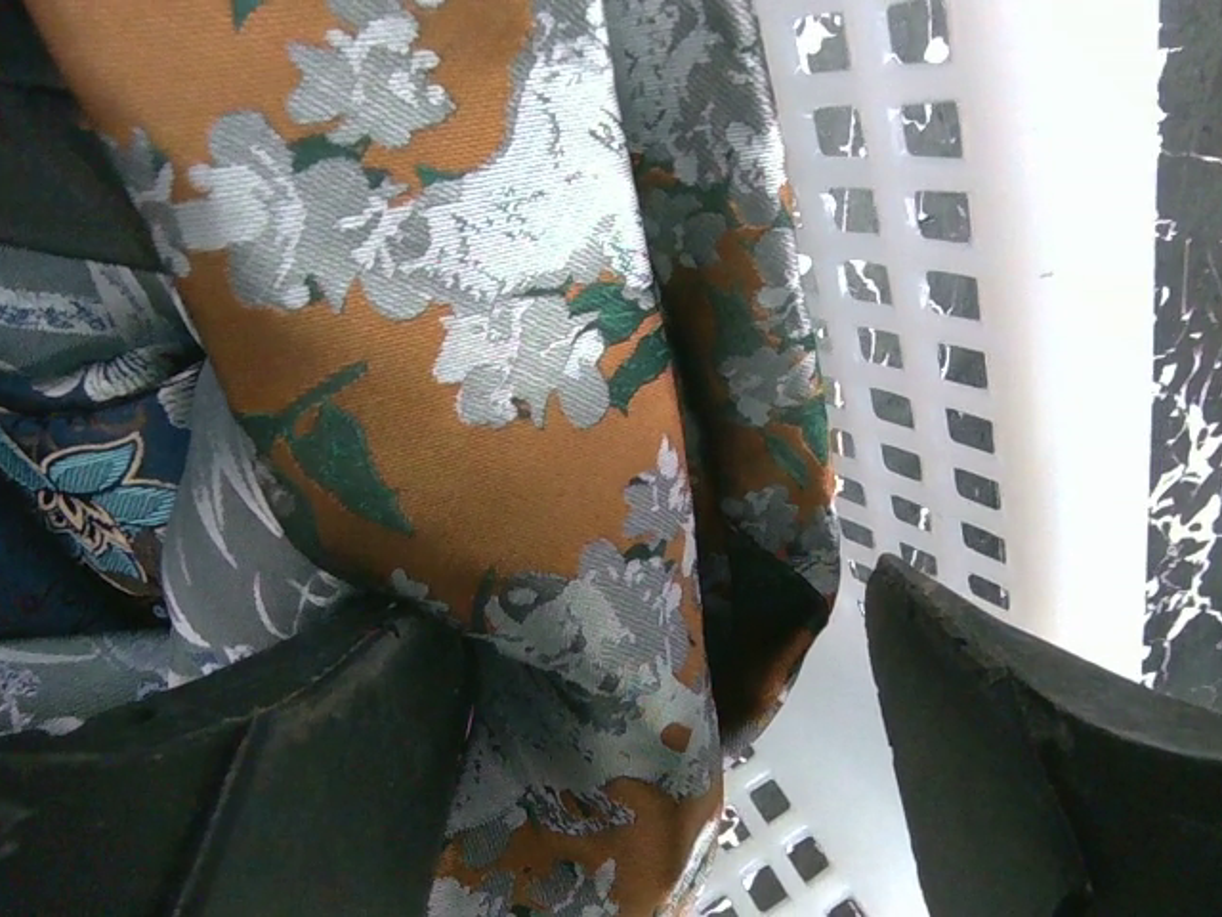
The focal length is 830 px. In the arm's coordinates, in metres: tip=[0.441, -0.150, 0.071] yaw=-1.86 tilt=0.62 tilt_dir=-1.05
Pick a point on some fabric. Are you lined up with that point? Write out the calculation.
Fabric: pixel (461, 195)
Going straight down, the gripper lands at: (672, 564)
Offset right in the image ≈ -0.034 m
Offset up in the image ≈ 0.068 m
Image right, in the arm's axes = (cos(yaw), sin(yaw)) = (cos(-1.86), sin(-1.86)) = (-0.285, -0.958)
Image up, in the arm's axes = (-sin(yaw), cos(yaw)) = (0.958, -0.285)
Move = offset right × image right + offset up × image up = -0.034 × (-0.285, -0.958) + 0.068 × (0.958, -0.285) = (0.075, 0.013) m
Goal = tip + move = (0.441, -0.150) + (0.075, 0.013) = (0.516, -0.137) m
Distance to move = √(0.075² + 0.013²) = 0.076 m
Lined up (within 0.02 m)? 0.076 ≥ 0.02, so no
